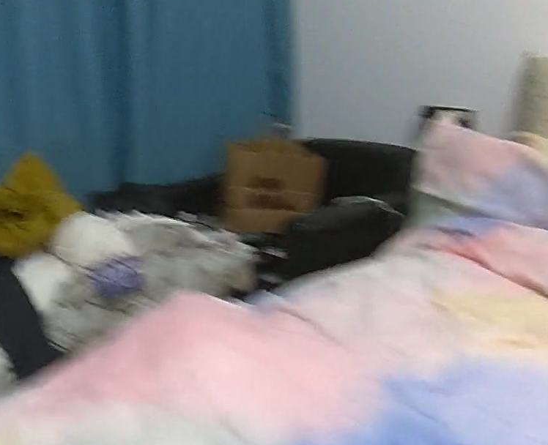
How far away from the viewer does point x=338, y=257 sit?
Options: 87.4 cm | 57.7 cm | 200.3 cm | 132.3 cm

132.3 cm

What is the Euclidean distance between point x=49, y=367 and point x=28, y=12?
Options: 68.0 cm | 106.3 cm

106.3 cm

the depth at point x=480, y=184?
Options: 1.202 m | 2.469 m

1.202 m

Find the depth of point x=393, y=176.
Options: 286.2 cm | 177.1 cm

177.1 cm

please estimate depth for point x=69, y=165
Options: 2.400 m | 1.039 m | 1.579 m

1.579 m

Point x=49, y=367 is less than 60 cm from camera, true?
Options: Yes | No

No

